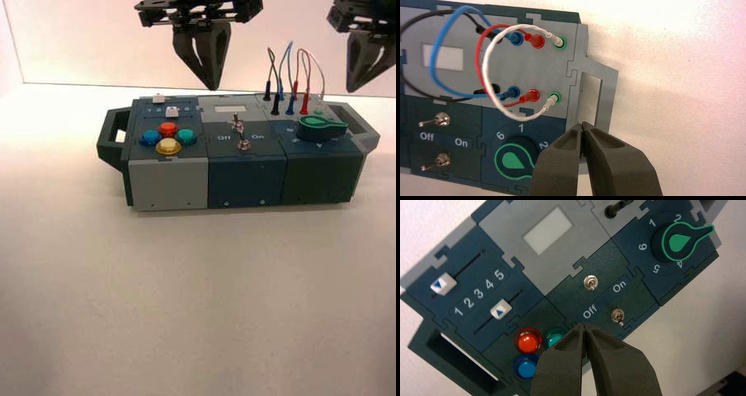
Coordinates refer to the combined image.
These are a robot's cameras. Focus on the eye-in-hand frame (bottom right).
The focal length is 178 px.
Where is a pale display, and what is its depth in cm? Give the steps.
Position in the image: (548, 230)
Edge pixels: (530, 246), (565, 216)
Size in pixels = √((565 − 530)² + (246 − 216)²) = 46 px
Actual size ≈ 4.9 cm
Distance = focal length × actual size / size in pixels = 178 × 4.9 / 46 = 19.0 cm
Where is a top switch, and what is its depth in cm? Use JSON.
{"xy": [588, 283], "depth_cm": 20.2}
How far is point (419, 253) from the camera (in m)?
0.238
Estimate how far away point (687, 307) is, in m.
0.319
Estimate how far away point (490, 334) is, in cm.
19.8
